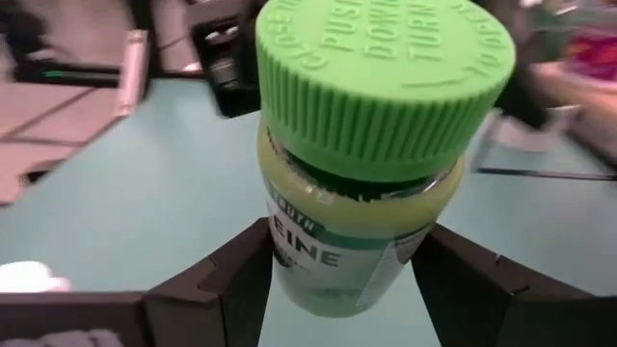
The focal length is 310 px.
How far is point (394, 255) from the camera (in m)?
0.076
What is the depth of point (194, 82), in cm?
61.7
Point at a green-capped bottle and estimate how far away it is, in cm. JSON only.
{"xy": [384, 70], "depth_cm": 5.0}
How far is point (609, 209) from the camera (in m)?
0.360
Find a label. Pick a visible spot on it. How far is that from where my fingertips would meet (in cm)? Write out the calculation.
Where the fingertips would meet: at (340, 227), depth ≈ 10.9 cm
Label: at (343, 268), depth ≈ 7.8 cm
Ahead = object depth − fingertip depth = 7.8 − 10.9 = -3.1 cm
Right of the fingertips ≈ -0.2 cm
Down from the fingertips ≈ 0.5 cm
Straight-line distance = √(ahead² + right² + down²) = √((-3.1)² + (-0.2)² + 0.5²) = 3.1 cm
